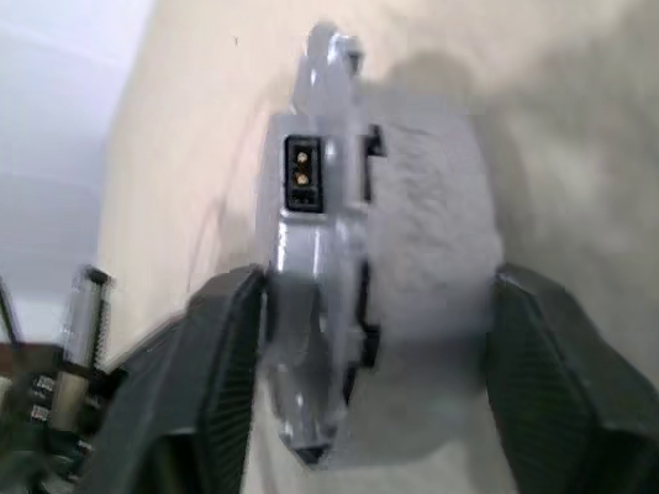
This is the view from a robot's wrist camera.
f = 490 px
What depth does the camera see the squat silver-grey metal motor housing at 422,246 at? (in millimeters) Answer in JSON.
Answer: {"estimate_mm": 86}
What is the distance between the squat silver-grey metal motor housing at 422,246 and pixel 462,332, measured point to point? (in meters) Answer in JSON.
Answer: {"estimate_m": 0.017}
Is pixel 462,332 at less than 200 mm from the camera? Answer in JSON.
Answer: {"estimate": true}
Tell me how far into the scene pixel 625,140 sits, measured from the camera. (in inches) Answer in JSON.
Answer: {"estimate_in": 3.4}
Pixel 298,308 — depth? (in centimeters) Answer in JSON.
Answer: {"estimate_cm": 9.6}
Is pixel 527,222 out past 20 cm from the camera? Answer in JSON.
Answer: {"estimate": false}
